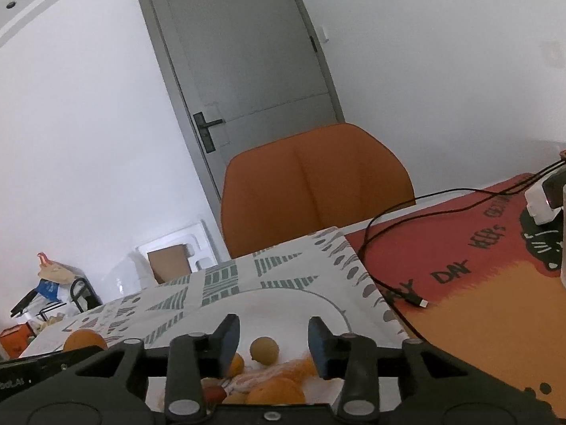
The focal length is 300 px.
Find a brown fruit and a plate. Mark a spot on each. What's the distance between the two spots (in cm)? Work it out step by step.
Brown fruit: pixel (264, 349), depth: about 24.5 cm
Plate: pixel (296, 302), depth: about 28.1 cm
Difference in the image plane: about 4.6 cm
Depth difference = 28.1 - 24.5 = 3.6 cm
Straight-line distance = sqrt(difference in the image plane^2 + depth difference^2) = sqrt(4.6^2 + 3.6^2) = 5.8 cm
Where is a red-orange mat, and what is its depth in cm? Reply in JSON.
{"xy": [482, 274], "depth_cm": 26.6}
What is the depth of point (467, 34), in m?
0.447
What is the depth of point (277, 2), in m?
1.234
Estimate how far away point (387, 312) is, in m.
0.247
